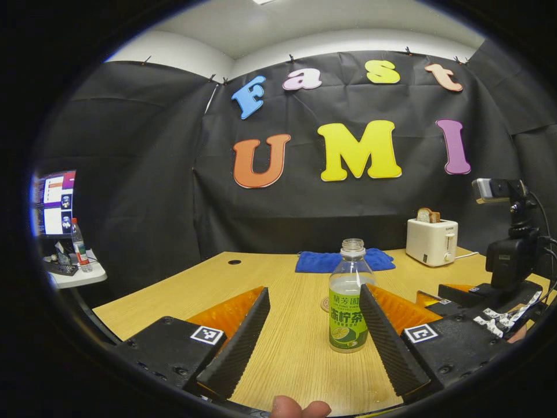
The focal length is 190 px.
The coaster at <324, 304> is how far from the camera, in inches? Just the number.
13.4

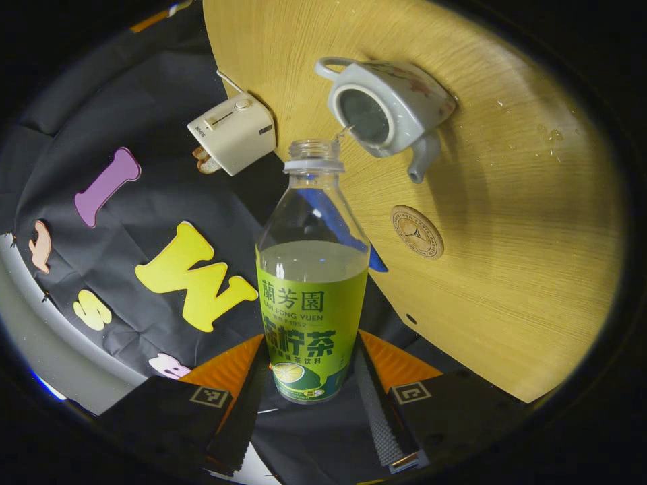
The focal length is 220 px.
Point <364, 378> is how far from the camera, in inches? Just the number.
3.6

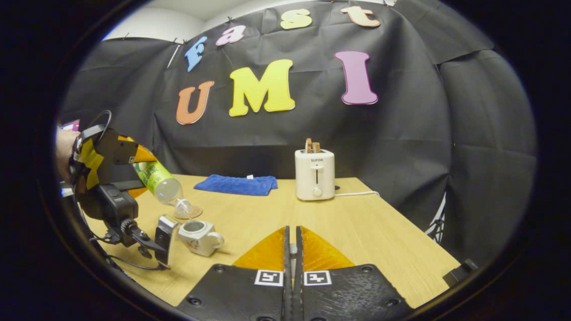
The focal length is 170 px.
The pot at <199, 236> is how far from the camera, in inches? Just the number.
8.0

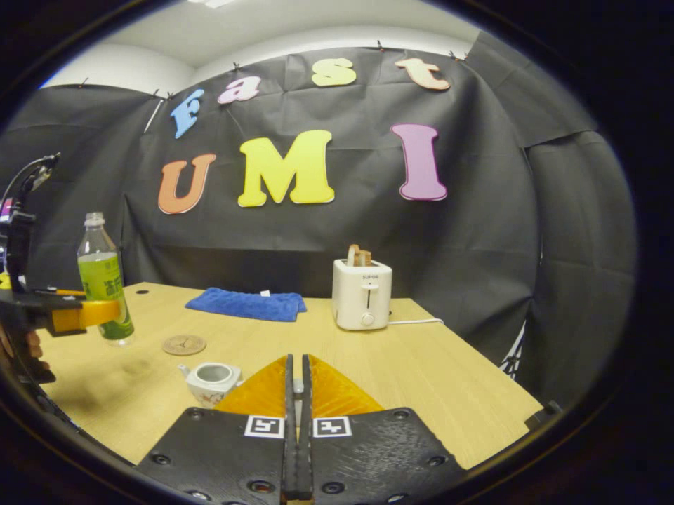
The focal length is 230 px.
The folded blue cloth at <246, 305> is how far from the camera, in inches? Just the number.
23.8

